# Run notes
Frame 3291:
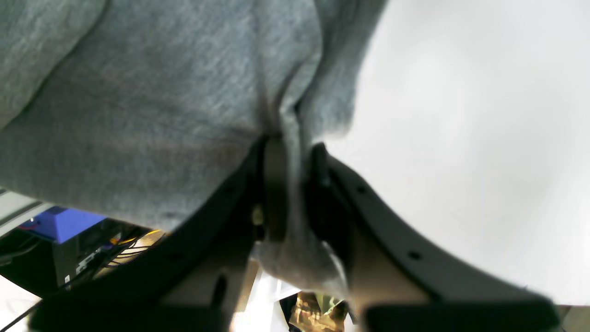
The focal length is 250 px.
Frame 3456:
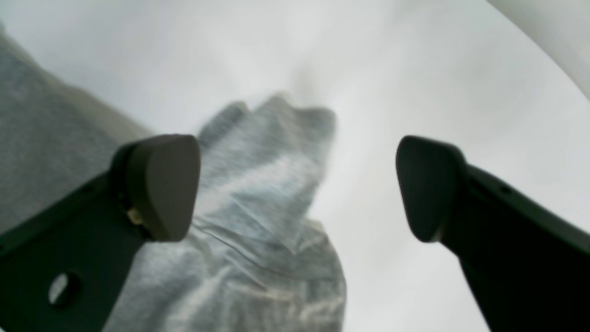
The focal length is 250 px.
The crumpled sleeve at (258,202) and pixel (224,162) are 5.1 cm apart.
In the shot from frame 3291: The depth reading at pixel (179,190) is 13.1 cm.
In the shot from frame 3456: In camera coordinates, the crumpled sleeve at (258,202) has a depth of 24.1 cm.
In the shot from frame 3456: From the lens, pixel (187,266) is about 23.4 cm away.
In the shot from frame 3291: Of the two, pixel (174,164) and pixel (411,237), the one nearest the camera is pixel (411,237).
